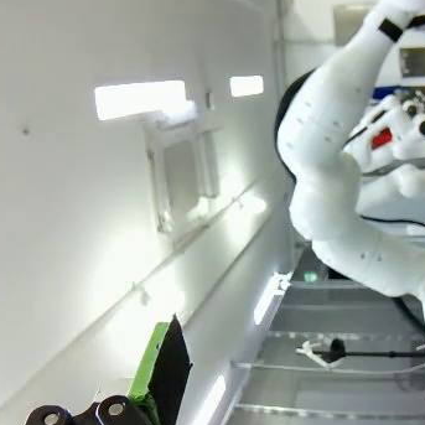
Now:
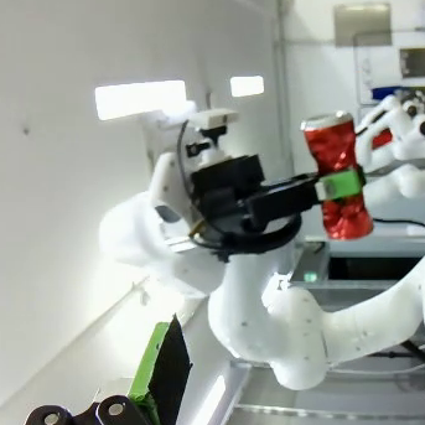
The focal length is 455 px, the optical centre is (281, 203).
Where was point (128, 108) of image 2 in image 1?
[127, 108]
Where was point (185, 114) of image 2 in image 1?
[184, 114]
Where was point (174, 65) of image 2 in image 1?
[173, 65]
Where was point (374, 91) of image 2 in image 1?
[374, 90]
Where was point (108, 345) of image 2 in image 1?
[108, 345]
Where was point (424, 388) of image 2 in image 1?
[424, 388]
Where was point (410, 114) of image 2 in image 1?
[410, 114]
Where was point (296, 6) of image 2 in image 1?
[296, 6]
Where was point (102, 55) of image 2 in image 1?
[101, 55]
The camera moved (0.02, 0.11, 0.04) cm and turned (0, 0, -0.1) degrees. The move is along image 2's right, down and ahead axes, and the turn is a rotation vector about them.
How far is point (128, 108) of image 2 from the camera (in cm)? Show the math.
Same point in image 1: (127, 108)
Lens distortion: too large to triangulate
Depth ≈ 255.9 cm
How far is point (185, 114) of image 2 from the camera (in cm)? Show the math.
Same point in image 1: (184, 114)
Lens distortion: small
With the camera's turn undone = (184, 114) rotated by (0, 0, 0.1) degrees = (184, 114)
Disparity in x = 184 − 185 = -1 px, too small to triangulate
Depth ≈ 328.8 cm
